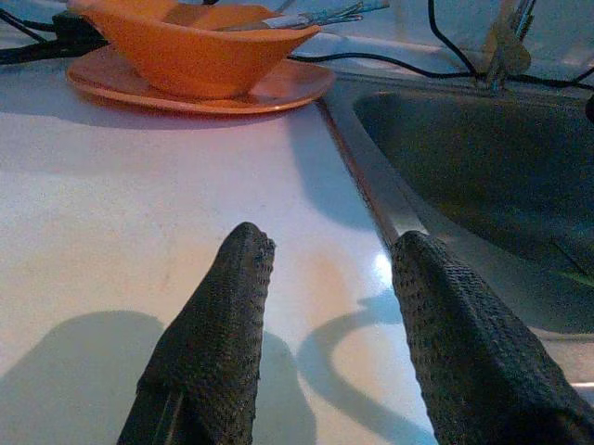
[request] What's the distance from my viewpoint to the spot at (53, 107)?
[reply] 25.6 cm
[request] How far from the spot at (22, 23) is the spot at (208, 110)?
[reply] 29.0 cm
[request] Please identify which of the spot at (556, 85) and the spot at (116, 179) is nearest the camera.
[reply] The spot at (116, 179)
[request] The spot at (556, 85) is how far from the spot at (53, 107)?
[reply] 62.8 cm
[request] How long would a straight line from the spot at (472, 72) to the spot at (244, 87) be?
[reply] 36.3 cm
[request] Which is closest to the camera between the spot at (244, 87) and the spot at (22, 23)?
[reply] The spot at (244, 87)
